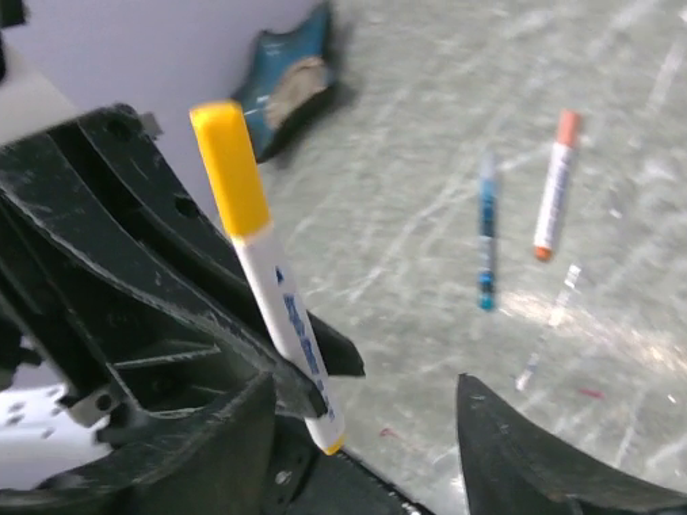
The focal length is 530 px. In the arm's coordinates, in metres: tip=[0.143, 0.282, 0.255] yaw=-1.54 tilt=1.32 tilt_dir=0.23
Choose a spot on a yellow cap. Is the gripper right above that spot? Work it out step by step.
Yellow cap: pixel (218, 121)
Spot straight below the gripper: (626, 467)
Offset right in the image ≈ 0.008 m (as if seen from straight overhead; perspective puts the point's pixel left of the landing spot)
Offset up in the image ≈ 0.049 m
Image right, in the arm's axes = (cos(yaw), sin(yaw)) = (cos(-1.54), sin(-1.54)) = (0.031, -1.000)
Image up, in the arm's axes = (-sin(yaw), cos(yaw)) = (1.000, 0.031)
Move = offset right × image right + offset up × image up = 0.008 × (0.031, -1.000) + 0.049 × (1.000, 0.031) = (0.049, -0.006) m
Target = tip + move = (0.143, 0.282) + (0.049, -0.006) = (0.192, 0.276) m
Distance to move = √(0.049² + (-0.006)²) = 0.049 m
Lined up (within 0.02 m)? 0.049 ≥ 0.02, so no
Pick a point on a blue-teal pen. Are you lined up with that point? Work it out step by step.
Blue-teal pen: pixel (487, 168)
Spot straight below the gripper: (626, 467)
Offset right in the image ≈ -0.073 m
Offset up in the image ≈ 0.256 m
Image right, in the arm's axes = (cos(yaw), sin(yaw)) = (cos(-1.54), sin(-1.54)) = (0.031, -1.000)
Image up, in the arm's axes = (-sin(yaw), cos(yaw)) = (1.000, 0.031)
Move = offset right × image right + offset up × image up = -0.073 × (0.031, -1.000) + 0.256 × (1.000, 0.031) = (0.254, 0.081) m
Target = tip + move = (0.143, 0.282) + (0.254, 0.081) = (0.397, 0.363) m
Distance to move = √(0.254² + 0.081²) = 0.267 m
Lined up (within 0.02 m)? 0.267 ≥ 0.02, so no
